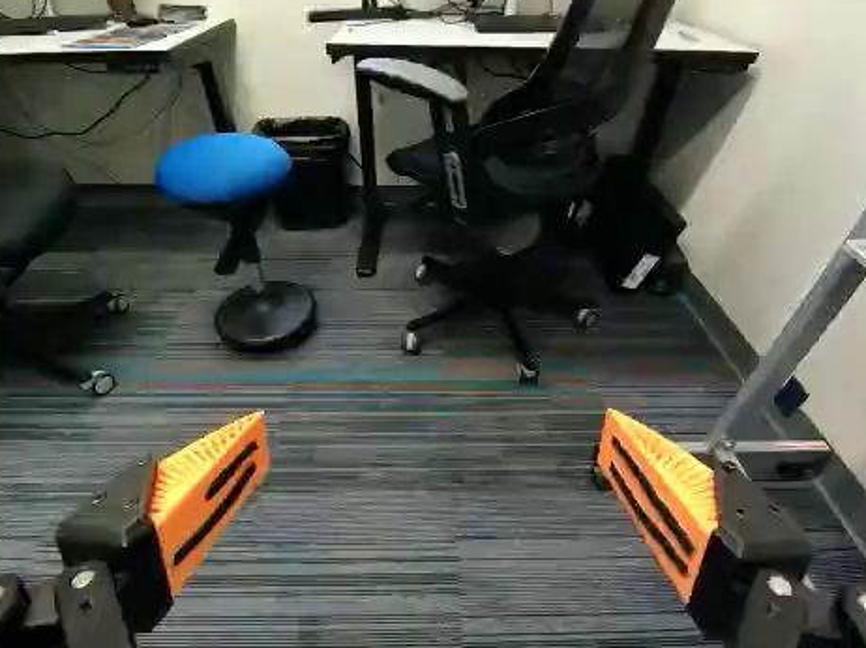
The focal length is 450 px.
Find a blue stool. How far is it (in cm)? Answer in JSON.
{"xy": [222, 173], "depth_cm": 103.3}
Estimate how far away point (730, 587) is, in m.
0.11
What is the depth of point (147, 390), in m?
1.29
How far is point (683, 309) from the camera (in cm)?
158.3
